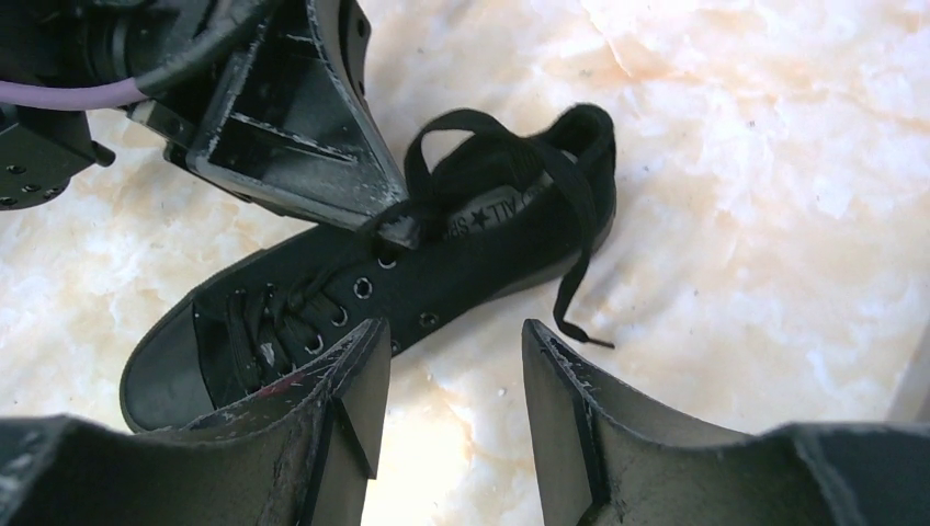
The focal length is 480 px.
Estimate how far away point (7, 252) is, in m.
0.318
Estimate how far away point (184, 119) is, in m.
0.170
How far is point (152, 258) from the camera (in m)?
0.289
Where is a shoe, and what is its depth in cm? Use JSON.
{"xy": [511, 207], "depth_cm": 18.5}
